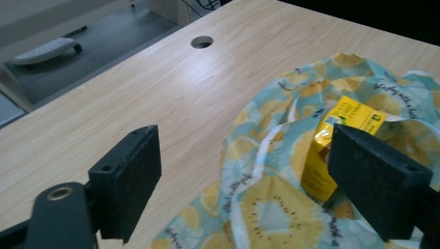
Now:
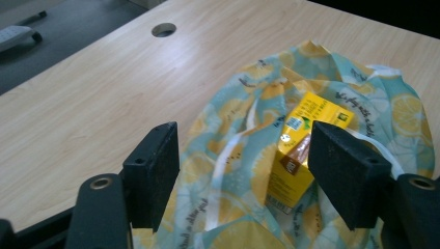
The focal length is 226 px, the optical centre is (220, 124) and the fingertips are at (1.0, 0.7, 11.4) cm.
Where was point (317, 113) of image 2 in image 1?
[352, 113]
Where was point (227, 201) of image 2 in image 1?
[268, 173]
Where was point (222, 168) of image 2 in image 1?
[266, 148]
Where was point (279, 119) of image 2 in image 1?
[318, 112]
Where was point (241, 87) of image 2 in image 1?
[280, 90]
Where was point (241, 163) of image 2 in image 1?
[282, 144]
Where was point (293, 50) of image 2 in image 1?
[326, 60]
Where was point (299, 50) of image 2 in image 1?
[331, 61]
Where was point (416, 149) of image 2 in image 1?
out of view
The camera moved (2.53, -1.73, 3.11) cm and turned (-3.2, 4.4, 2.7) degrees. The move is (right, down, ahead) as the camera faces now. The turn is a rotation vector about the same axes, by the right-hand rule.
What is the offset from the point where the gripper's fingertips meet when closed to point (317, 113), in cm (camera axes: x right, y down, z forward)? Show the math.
Match in image 1: (352, 113)
Lens distortion: small
With the camera's turn undone = (352, 113) rotated by (3.2, -4.4, -2.7) degrees = (329, 95)
Disparity in y = 95 - 113 = -18 px
Pixels from centre = 95 - 124 = -29 px
Depth = (focal length * move down - pixels from centre * move ahead) / disparity = (226 * (-1.73) - (-29) * 3.11) / (-18) = (-390.98 - (-90.19)) / (-18) = -300.79 / (-18) = 16.7 cm
Right of the camera = (x - centre x) * depth / focal length = (317 - 220) * 16.7 / 226 = 7.2 cm
Down from the camera = (y - centre y) * depth / focal length = (113 - 124) * 16.7 / 226 = -0.8 cm
From the fingertips = (right, down, depth) - fingertips = (7.2, -0.8, 16.7) - (1.0, 0.7, 11.4) = (6.2, -1.5, 5.3) cm
Would the fingertips close on that exact spot? no
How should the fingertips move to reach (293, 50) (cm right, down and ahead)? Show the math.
Match in image 1: (326, 60)
Lens distortion: small, but the point shifts too little to triangulate reliably
Depth by eye ~ 26.1 cm
Right of the camera ~ 8.5 cm
Down from the camera ~ -8.7 cm
From the fingertips = (right, down, depth) - fingertips = (8.5, -8.7, 26.1) - (1.0, 0.7, 11.4) = (7.5, -9.4, 14.7) cm
Would the fingertips close on that exact spot? no
